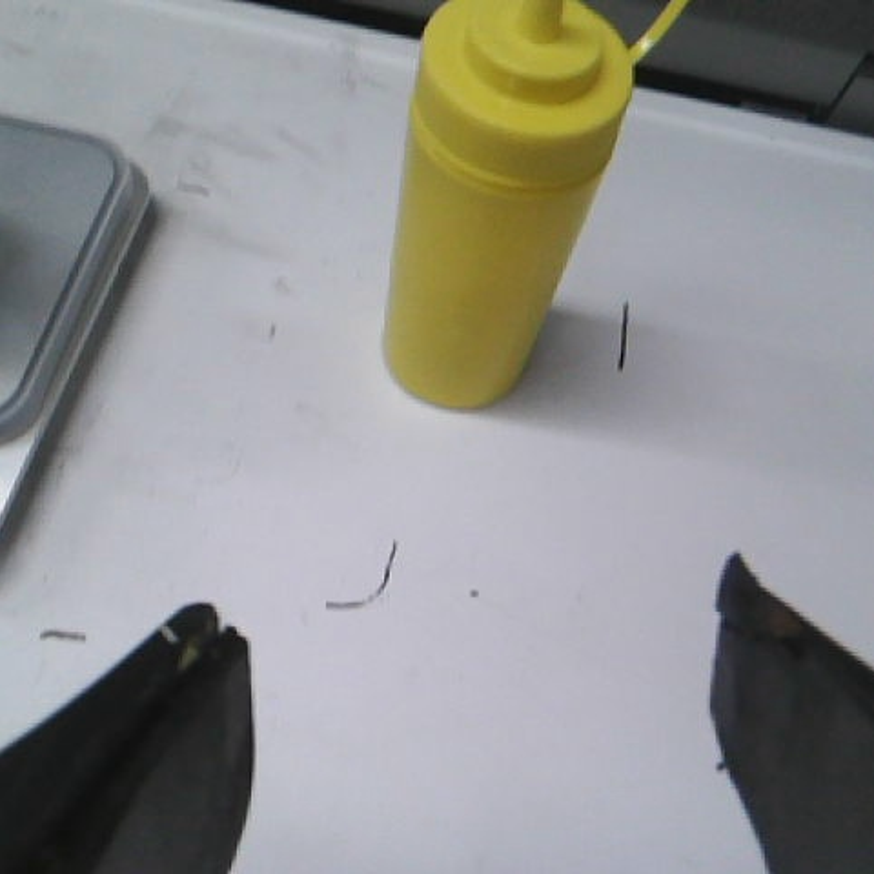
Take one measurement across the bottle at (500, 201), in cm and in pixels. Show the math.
Physical size ≈ 5.7 cm
Edges: (402, 184), (584, 216)
Apparent size = √((584 - 402)² + (216 - 184)²) = 185 px
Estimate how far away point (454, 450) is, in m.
0.37
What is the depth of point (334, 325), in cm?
39.3
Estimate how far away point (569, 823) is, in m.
0.32
